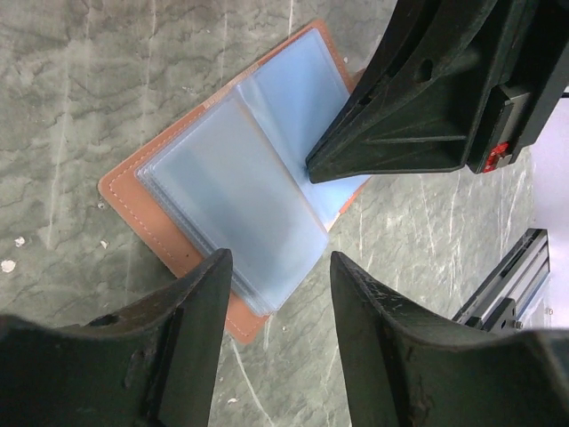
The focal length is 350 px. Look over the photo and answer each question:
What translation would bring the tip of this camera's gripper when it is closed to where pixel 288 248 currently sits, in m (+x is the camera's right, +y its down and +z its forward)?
(0.001, -0.001, 0.039)

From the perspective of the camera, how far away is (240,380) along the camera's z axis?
0.18m

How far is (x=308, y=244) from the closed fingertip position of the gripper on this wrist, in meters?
0.05

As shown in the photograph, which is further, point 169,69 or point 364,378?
point 169,69

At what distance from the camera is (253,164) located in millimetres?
174

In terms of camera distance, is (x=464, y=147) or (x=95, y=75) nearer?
(x=95, y=75)

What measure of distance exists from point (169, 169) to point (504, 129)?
0.15 meters

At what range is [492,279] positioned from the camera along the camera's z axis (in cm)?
41.7

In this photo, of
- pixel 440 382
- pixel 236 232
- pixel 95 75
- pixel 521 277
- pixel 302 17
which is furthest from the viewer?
pixel 521 277

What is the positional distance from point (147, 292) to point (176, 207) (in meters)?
0.04

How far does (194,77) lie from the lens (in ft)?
0.52

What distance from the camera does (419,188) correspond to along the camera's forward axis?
0.29m

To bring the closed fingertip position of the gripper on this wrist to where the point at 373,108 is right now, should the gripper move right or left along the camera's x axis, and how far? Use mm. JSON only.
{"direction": "right", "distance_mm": 40}

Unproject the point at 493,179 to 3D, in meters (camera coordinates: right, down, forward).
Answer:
(0.246, -0.043, 0.403)

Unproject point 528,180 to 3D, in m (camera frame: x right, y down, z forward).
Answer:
(0.351, -0.051, 0.493)

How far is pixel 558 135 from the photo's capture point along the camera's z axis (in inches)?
19.64

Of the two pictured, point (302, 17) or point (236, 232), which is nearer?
point (236, 232)

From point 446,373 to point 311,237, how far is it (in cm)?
15.5

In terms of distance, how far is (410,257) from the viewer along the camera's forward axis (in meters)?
0.29

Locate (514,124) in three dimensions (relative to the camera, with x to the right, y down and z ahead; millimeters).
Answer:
(101, -40, 151)

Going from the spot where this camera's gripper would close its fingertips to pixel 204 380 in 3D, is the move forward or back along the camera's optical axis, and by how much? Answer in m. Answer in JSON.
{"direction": "back", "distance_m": 0.064}

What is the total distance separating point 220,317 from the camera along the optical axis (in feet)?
0.34

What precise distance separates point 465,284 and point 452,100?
0.26 metres

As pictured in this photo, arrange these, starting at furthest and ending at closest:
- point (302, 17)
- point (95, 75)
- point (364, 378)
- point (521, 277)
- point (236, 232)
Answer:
point (521, 277), point (302, 17), point (236, 232), point (95, 75), point (364, 378)

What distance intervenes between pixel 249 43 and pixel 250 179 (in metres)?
0.07

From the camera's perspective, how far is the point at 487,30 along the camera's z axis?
124 millimetres

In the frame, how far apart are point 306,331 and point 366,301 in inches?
5.18
